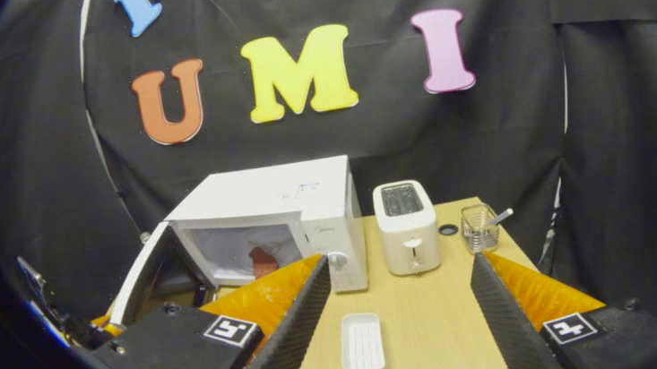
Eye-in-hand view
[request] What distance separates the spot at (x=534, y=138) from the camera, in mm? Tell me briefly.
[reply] The camera sees the spot at (x=534, y=138) at a depth of 825mm.
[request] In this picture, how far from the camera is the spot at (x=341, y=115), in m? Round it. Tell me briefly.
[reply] The spot at (x=341, y=115) sits 0.89m from the camera.
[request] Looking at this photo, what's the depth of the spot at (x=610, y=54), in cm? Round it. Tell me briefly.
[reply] The spot at (x=610, y=54) lies at roughly 45cm from the camera.
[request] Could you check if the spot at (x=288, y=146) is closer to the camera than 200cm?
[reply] yes
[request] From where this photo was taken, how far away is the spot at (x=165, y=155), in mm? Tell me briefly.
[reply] Along the camera's viewing axis, the spot at (x=165, y=155) is 961mm out.
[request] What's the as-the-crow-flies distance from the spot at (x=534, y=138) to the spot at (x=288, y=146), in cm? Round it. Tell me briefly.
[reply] Between the spot at (x=534, y=138) and the spot at (x=288, y=146), the distance is 88cm.
